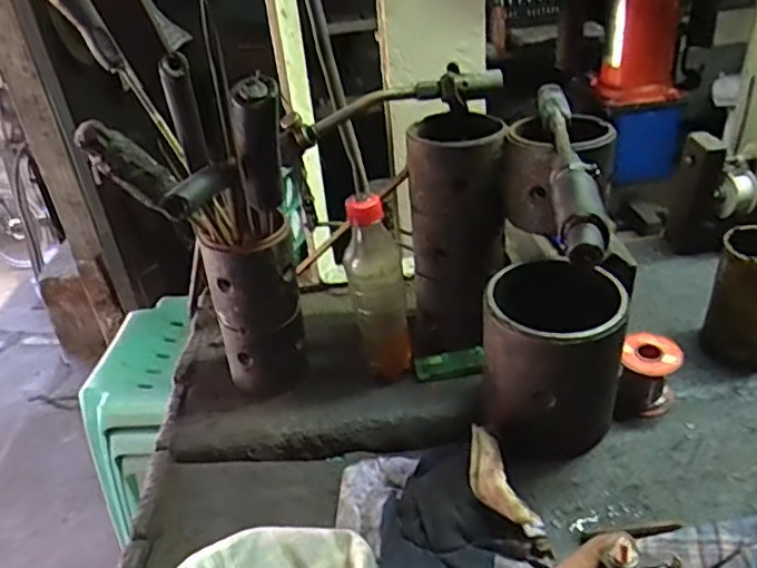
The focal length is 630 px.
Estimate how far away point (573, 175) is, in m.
0.44
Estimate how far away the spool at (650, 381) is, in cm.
54.6
